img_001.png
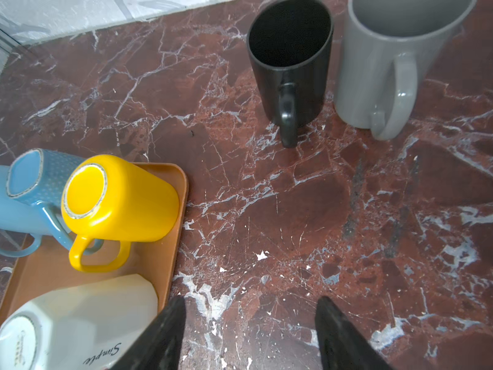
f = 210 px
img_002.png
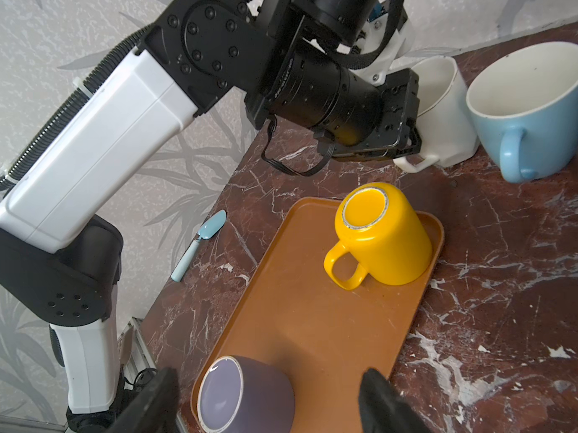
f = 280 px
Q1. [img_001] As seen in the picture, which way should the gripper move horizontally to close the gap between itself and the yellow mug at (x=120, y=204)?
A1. left

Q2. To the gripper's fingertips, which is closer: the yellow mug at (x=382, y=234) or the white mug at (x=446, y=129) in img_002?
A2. the yellow mug

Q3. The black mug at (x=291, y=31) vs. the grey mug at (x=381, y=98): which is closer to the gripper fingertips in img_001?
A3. the grey mug

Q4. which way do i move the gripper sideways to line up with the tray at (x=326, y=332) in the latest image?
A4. right

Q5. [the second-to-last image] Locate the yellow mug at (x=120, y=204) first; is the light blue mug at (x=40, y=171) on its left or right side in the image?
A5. left

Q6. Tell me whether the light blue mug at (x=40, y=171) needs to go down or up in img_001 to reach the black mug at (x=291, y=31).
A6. up

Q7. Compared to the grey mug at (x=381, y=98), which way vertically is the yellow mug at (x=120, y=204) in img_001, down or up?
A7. down

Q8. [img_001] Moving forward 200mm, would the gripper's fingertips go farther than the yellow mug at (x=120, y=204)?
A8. yes

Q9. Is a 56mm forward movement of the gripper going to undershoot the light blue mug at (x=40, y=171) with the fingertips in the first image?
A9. yes

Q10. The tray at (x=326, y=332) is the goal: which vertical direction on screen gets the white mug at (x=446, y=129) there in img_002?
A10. down

